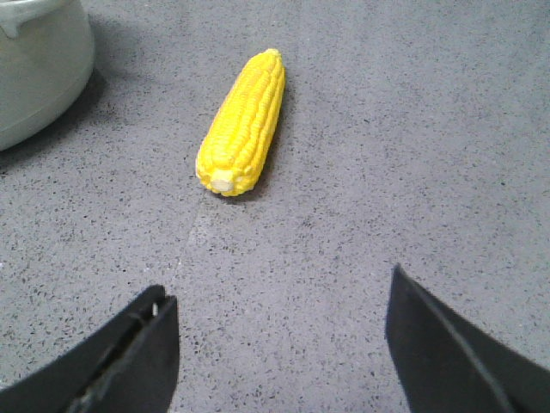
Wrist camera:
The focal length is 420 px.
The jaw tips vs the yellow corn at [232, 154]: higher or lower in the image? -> lower
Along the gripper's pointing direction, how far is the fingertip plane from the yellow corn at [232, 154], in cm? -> 20 centimetres
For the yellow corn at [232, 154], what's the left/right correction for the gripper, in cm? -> left 3 centimetres
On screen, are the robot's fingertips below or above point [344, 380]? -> above
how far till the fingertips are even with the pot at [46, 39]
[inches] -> 10 inches
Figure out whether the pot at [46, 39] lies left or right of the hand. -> left
